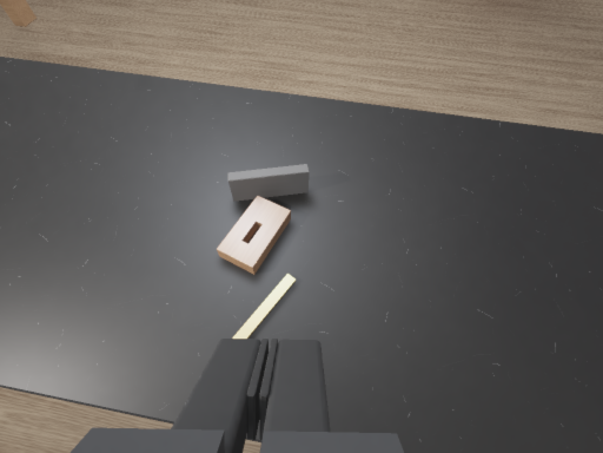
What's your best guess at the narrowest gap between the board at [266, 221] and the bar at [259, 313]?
1.3 inches
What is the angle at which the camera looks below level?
58°
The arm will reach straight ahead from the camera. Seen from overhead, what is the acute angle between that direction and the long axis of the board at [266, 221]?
26°
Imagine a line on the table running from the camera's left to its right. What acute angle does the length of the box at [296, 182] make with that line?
10°
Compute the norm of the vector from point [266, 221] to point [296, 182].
2.7 inches
